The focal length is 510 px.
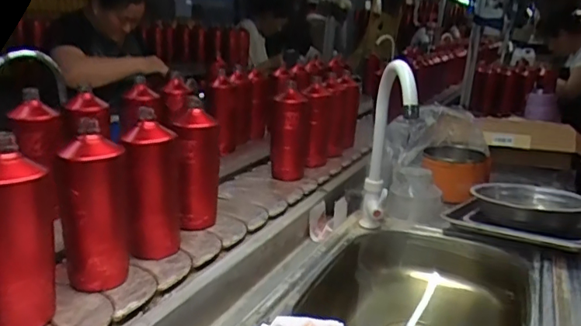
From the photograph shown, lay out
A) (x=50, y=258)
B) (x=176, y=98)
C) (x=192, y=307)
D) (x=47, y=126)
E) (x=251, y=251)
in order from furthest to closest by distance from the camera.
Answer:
1. (x=176, y=98)
2. (x=47, y=126)
3. (x=251, y=251)
4. (x=192, y=307)
5. (x=50, y=258)

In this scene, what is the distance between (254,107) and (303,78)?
1.103 ft

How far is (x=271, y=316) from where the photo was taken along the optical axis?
65.7cm

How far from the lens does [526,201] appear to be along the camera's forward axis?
3.431 ft

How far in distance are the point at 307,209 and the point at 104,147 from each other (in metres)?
0.441

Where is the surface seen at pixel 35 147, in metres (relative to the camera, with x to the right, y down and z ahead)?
(-0.409, -0.026, 0.824)

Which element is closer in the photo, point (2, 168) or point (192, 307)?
point (2, 168)

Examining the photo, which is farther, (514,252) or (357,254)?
(357,254)

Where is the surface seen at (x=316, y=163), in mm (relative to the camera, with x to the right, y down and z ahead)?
(64, 1, 1256)

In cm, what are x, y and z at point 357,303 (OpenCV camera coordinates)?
(13.2, 27.6, 101.2)

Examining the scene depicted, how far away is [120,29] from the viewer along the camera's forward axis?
194.8cm

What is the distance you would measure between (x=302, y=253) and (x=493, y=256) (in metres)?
0.340

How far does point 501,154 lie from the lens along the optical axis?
1.414 m

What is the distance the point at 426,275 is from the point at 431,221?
0.480 ft

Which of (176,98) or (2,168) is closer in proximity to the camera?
(2,168)

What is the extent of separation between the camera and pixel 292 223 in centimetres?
92.8

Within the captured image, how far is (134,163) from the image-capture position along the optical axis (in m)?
0.698

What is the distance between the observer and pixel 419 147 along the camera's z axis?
3.893ft

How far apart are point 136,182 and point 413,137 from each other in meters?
0.683

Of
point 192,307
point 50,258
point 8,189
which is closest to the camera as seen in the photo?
point 8,189

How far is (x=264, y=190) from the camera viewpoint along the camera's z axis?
1.055 metres

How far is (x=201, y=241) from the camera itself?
2.658 ft

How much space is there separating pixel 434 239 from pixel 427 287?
133 millimetres
